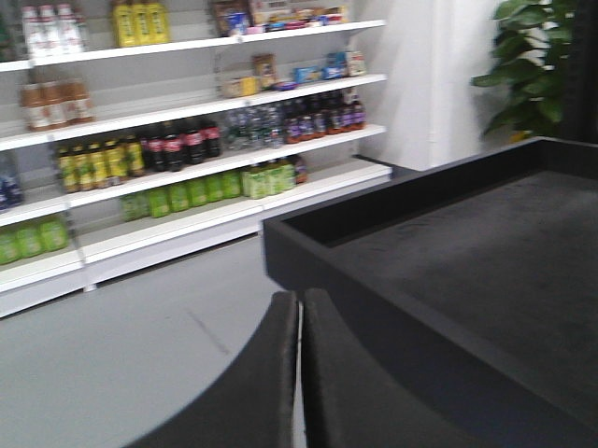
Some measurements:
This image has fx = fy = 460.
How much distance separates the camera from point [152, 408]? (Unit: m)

It's roughly 1.439 meters from the lens.

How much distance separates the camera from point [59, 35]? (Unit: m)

It's roughly 1.979 meters from the lens.

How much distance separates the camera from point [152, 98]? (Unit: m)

It's roughly 2.484 meters from the lens.

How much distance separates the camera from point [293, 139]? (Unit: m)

It's roughly 2.675 meters from the lens.

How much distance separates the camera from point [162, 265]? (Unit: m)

It's roughly 2.343 meters from the lens.

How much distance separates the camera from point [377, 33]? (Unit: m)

It's roughly 2.925 meters from the lens.

